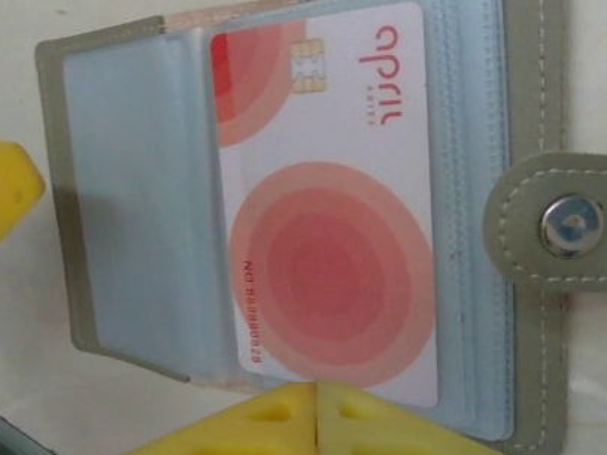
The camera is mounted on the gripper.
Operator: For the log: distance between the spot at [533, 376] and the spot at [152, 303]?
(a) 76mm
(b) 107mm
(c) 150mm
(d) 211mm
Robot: (b) 107mm
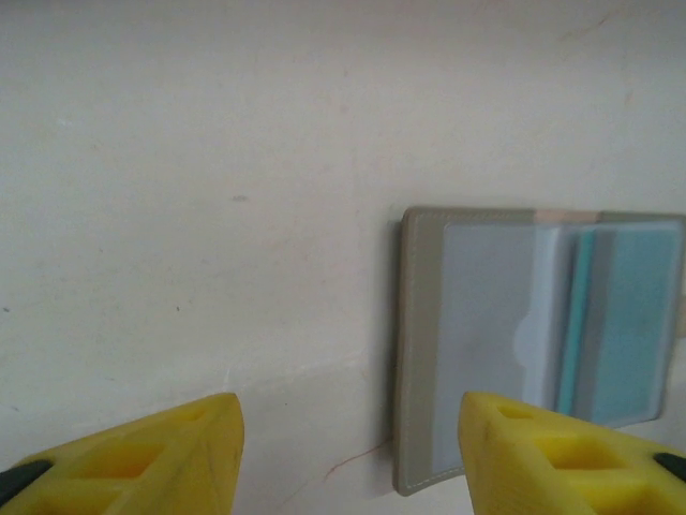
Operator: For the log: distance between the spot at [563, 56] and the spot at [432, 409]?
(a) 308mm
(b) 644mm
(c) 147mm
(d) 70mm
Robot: (c) 147mm
